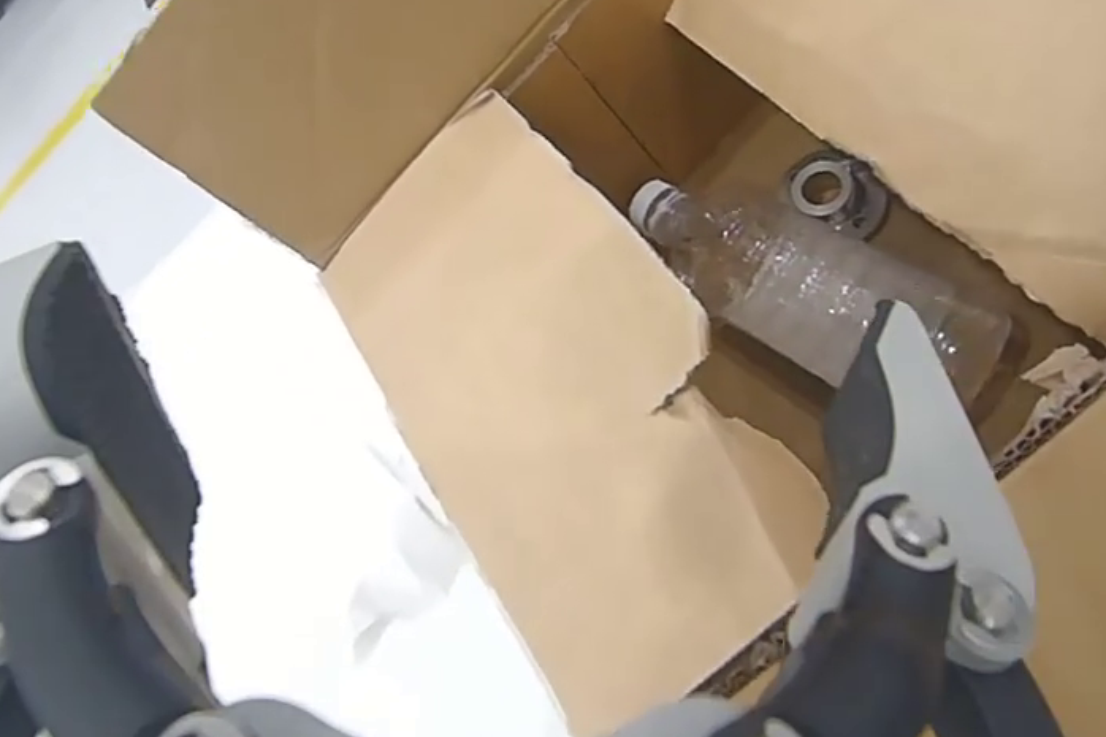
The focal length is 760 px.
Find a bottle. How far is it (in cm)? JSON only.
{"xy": [794, 281], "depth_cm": 36.6}
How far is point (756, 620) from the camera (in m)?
0.206
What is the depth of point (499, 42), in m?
0.341
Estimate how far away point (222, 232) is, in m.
0.682
